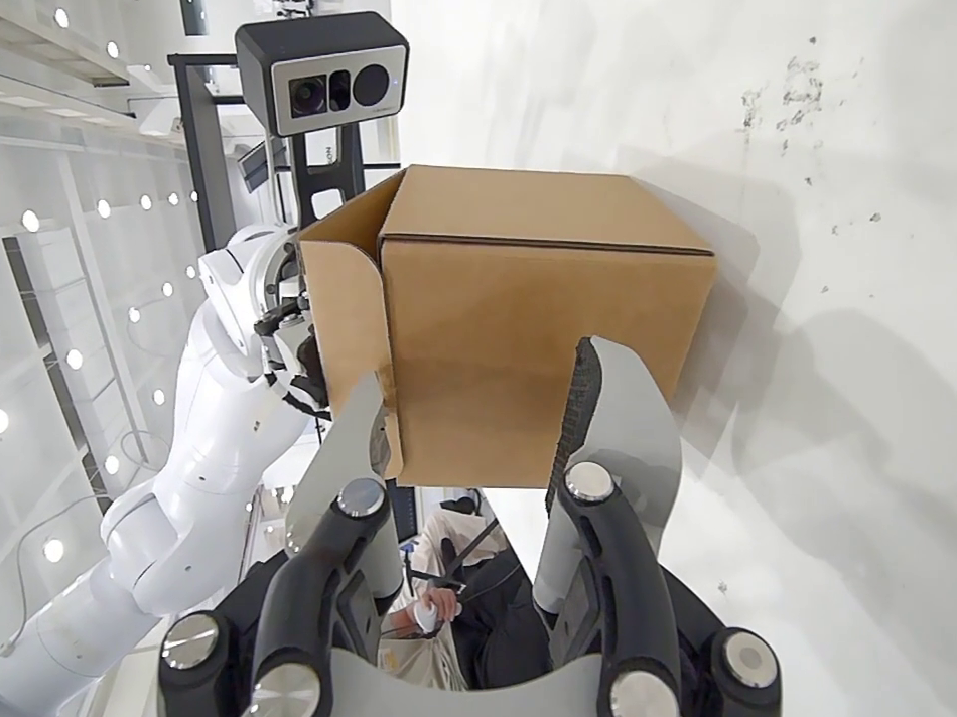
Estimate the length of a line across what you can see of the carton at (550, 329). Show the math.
True size ≈ 9.9 cm
Edges: (315, 323), (695, 334)
Size in the image = √((695 - 315)² + (334 - 323)²) = 380 px
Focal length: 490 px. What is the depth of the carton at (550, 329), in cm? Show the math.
Distance from the camera = focal length × true size / size in the image = 490 × 9.9 / 380 = 12.8 cm
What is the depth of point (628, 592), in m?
0.069
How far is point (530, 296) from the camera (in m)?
0.118
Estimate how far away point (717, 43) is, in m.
0.126
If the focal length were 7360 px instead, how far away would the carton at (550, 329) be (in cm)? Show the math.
Distance from the camera = focal length × true size / size in the image = 7360 × 9.9 / 380 = 191.7 cm
